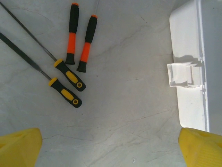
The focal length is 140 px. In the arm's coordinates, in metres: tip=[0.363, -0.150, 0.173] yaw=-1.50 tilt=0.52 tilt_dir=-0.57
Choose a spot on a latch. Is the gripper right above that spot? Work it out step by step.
Latch: at (183, 74)
Spot straight below the gripper: (81, 102)
Error right in the picture ≈ 0.184 m
Error up in the picture ≈ 0.045 m
Picture right, in the arm's axes = (cos(yaw), sin(yaw)) = (cos(-1.50), sin(-1.50)) = (0.071, -0.997)
Picture up, in the arm's axes = (-sin(yaw), cos(yaw)) = (0.997, 0.071)
Move = error right × picture right + error up × picture up = 0.184 × (0.071, -0.997) + 0.045 × (0.997, 0.071) = (0.058, -0.180) m
New position = tip + move = (0.363, -0.150) + (0.058, -0.180) = (0.421, -0.330) m
Length of the move = √(0.058² + (-0.180)²) = 0.189 m
Lined up (within 0.02 m)? 0.189 ≥ 0.02, so no
